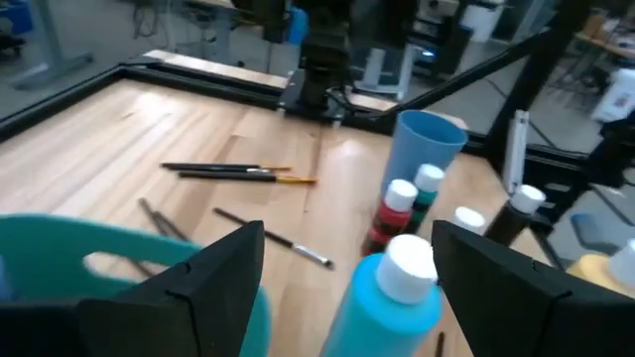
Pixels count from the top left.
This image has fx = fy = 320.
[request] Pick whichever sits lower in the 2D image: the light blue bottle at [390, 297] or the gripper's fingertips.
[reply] the light blue bottle at [390, 297]
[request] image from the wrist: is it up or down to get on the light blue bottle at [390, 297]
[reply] down
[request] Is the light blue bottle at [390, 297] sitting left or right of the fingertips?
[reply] right
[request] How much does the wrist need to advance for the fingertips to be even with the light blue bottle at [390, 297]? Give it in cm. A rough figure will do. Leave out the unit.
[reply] 3
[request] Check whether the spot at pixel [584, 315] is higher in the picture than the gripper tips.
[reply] no
